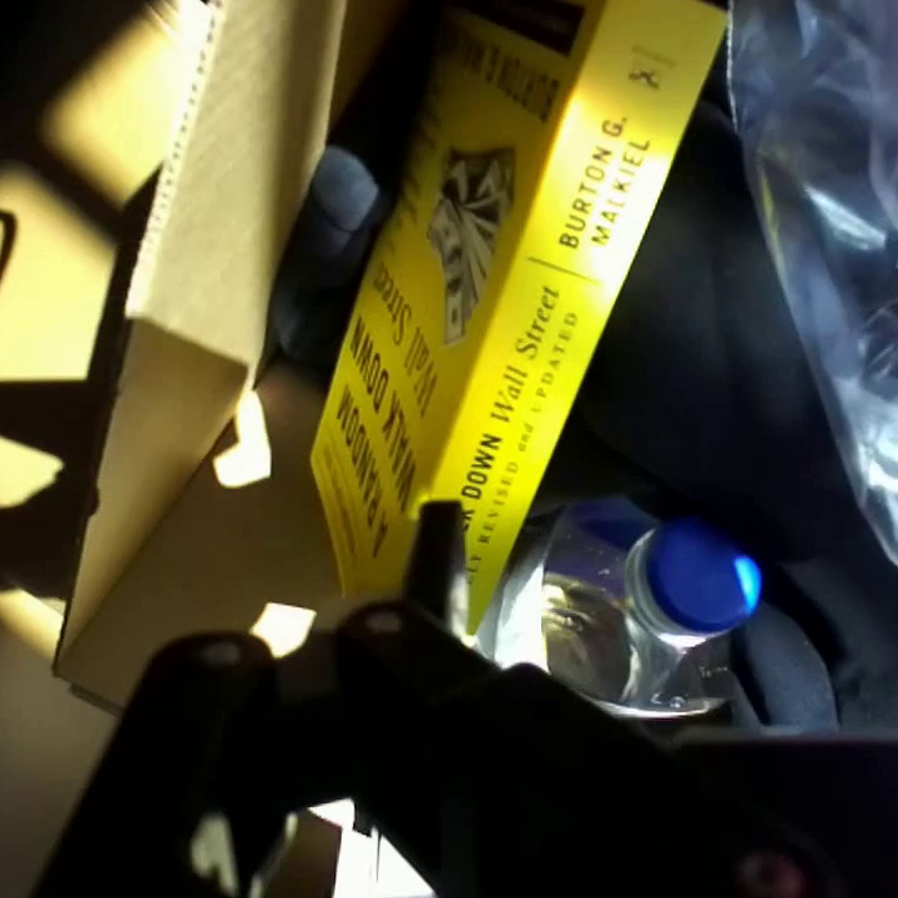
The round blue cap at <705, 578> is the target; the vertical direction the yellow book at <566, 76> needs to travel in the image is down.
The horizontal direction the round blue cap at <705, 578> must move in the image to reach the yellow book at <566, 76> is left.
